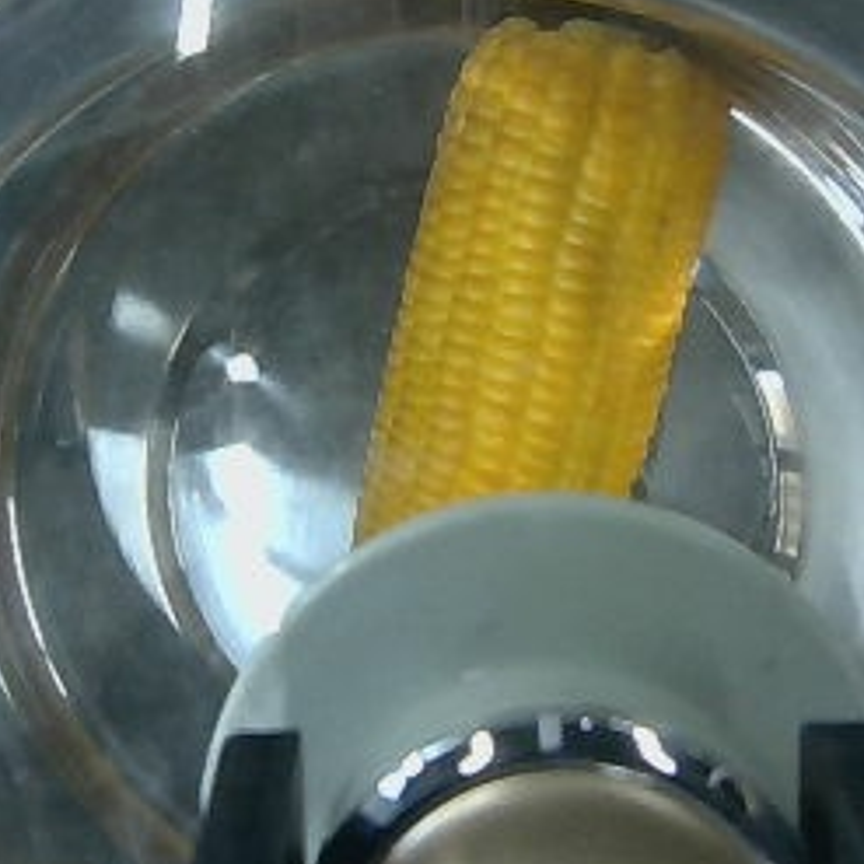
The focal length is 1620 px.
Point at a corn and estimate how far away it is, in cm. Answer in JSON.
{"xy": [578, 148], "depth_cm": 27.3}
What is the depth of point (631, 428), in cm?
28.6
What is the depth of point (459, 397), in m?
0.281
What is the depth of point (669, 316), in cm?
28.5
